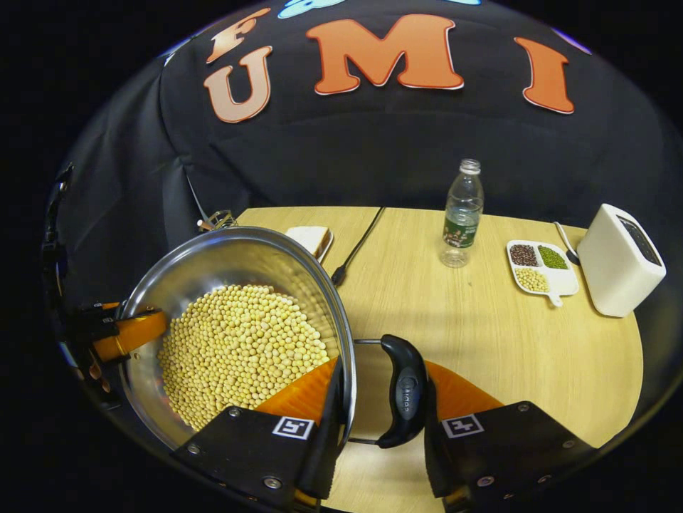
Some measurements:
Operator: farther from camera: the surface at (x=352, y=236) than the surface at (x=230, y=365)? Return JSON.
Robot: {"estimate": true}
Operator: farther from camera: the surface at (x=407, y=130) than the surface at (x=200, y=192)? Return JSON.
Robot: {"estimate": false}
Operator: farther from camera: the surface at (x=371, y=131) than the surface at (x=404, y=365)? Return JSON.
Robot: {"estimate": true}
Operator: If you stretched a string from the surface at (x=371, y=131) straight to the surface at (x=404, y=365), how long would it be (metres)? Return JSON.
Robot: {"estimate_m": 0.588}
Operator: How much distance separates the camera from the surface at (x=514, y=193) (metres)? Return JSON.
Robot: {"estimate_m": 0.490}
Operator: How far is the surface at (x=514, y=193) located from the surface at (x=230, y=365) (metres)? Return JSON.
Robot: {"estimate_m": 0.720}
